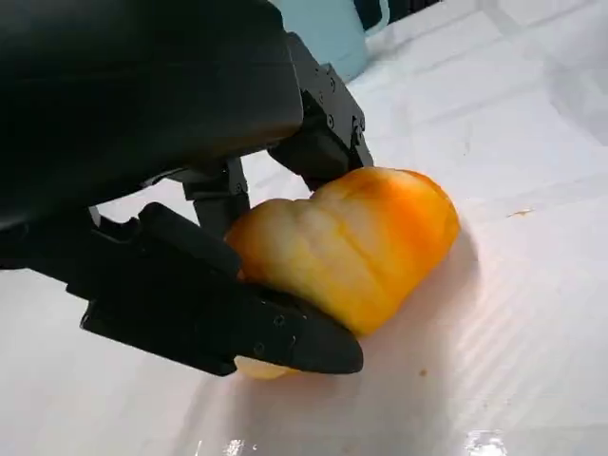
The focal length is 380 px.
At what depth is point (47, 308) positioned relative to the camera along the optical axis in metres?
0.304

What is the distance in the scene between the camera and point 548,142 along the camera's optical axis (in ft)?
0.547

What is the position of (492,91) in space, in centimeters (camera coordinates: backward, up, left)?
(-22.0, 8.2, -10.9)

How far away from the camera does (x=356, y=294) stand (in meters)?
0.115

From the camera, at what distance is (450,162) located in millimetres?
190

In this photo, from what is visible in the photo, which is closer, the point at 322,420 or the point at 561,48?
the point at 322,420

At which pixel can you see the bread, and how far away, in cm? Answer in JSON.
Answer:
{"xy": [351, 242], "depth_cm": 11.5}

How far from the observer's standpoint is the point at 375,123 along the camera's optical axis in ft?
0.852

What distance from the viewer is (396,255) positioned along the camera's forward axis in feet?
0.392

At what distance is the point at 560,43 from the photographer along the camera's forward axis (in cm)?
22.2

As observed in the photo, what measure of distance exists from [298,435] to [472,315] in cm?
7.1

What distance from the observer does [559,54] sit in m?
0.214

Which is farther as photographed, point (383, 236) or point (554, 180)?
point (554, 180)

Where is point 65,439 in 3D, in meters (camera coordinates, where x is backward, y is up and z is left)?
(-0.178, -0.101, 0.117)

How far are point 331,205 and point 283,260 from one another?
0.025 meters

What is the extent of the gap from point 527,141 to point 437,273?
84mm
